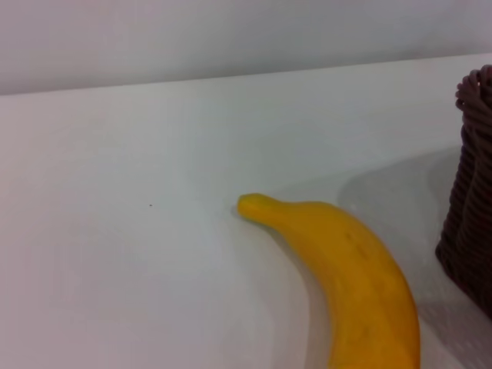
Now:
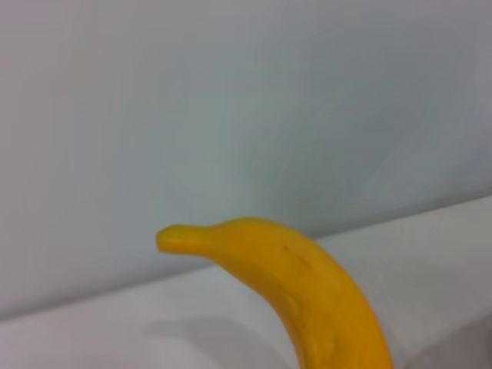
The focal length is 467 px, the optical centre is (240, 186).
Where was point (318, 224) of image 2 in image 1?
[281, 55]
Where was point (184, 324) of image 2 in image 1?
[124, 126]
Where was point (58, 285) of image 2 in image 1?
out of view
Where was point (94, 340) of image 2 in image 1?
[23, 128]
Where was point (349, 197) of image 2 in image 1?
[318, 28]
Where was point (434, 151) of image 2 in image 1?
out of view
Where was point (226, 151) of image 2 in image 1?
out of view
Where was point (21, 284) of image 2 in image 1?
out of view
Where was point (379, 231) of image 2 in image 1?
[343, 70]
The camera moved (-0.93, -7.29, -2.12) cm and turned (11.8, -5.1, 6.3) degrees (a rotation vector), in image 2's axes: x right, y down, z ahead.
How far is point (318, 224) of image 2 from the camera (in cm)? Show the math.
Same point in image 1: (281, 55)
Lens distortion: small
Without the rotation = (281, 55) rotated by (-11.8, 5.1, -6.3) degrees = (312, 148)
Disparity in y = 148 - 224 = -76 px
Pixels from centre = 148 - 186 = -38 px
Depth = (focal length * move down - pixels from centre * move ahead) / disparity = (467 * (-7.29) - (-38) * (-2.12)) / (-76) = (-3404.43 - 80.56) / (-76) = -3484.99 / (-76) = 45.9 cm
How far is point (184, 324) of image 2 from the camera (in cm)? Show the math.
Same point in image 1: (124, 126)
Lens distortion: small
Without the rotation = (124, 126) rotated by (-11.8, 5.1, -6.3) degrees = (167, 233)
Disparity in y = 233 - 324 = -91 px
Pixels from centre = 233 - 186 = 47 px
Depth = (focal length * move down - pixels from centre * move ahead) / disparity = (467 * (-7.29) - 47 * (-2.12)) / (-91) = (-3404.43 - (-99.64)) / (-91) = -3304.79 / (-91) = 36.3 cm
